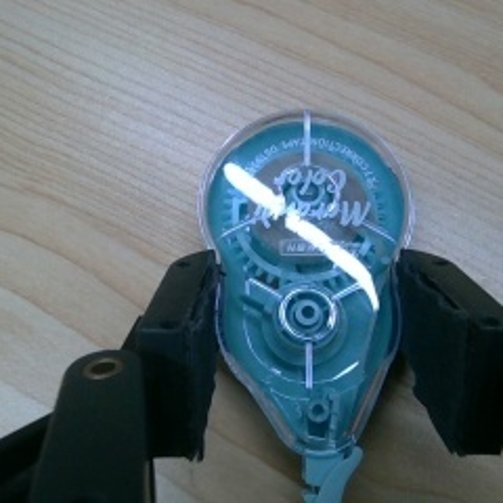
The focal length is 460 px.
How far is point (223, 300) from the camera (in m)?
0.090
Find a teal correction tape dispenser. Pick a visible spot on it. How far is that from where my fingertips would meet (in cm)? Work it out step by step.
Where the fingertips would meet: pixel (303, 277), depth: about 11.2 cm
Teal correction tape dispenser: pixel (307, 214), depth: about 9.2 cm
Ahead = object depth - fingertip depth = 9.2 - 11.2 = -2.0 cm
Right of the fingertips: about -0.1 cm
Down from the fingertips: about -1.4 cm
Distance = sqrt(ahead^2 + right^2 + down^2) = sqrt((-2.0)^2 + (-0.1)^2 + (-1.4)^2) = 2.4 cm
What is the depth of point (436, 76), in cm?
13.7
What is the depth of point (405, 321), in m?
0.088
